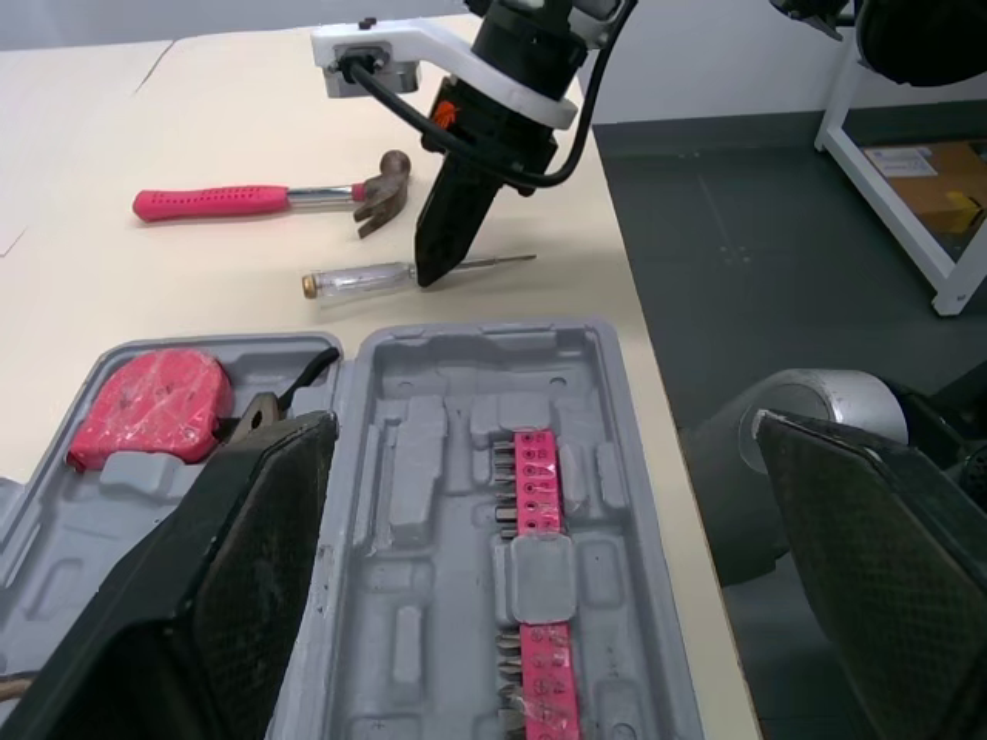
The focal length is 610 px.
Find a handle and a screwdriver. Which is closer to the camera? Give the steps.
Handle: at (249, 199), depth ≈ 38.2 cm
Screwdriver: at (327, 284), depth ≈ 32.6 cm
Comparison: 32.6 < 38.2
Answer: screwdriver
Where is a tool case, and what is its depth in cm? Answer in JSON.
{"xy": [420, 581], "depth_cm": 21.8}
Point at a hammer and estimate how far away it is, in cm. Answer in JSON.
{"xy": [381, 196], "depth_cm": 37.3}
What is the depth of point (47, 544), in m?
0.235
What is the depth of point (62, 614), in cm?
21.7
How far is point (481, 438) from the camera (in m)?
0.249
